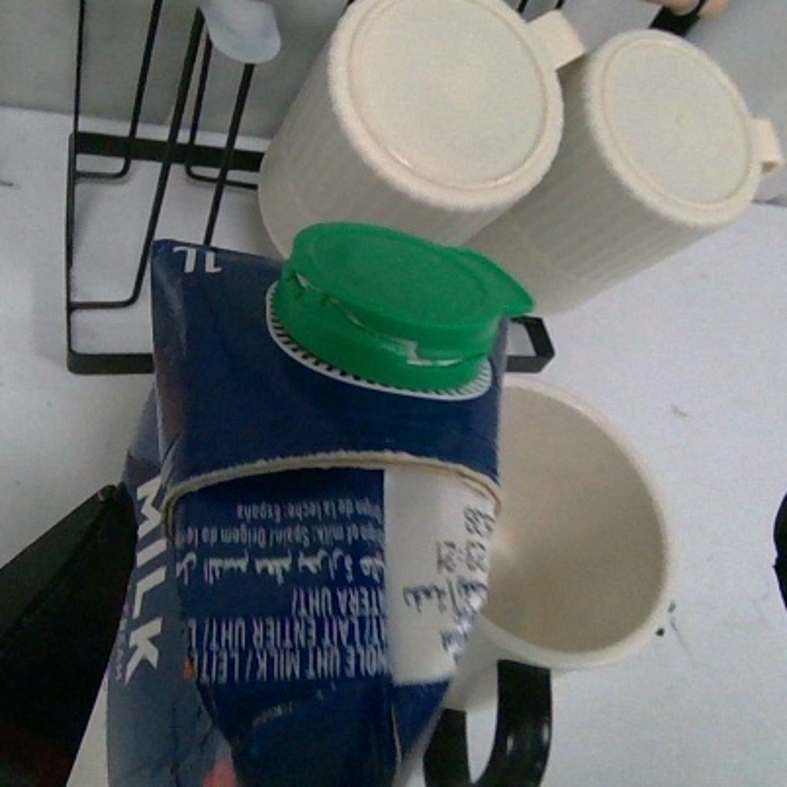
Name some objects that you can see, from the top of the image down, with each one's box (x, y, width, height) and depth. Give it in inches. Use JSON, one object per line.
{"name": "white mug", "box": [466, 31, 317, 284], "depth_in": 9.8}
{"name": "blue milk carton", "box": [110, 223, 421, 564], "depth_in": 3.3}
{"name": "white mug", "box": [425, 378, 250, 407], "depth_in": 10.5}

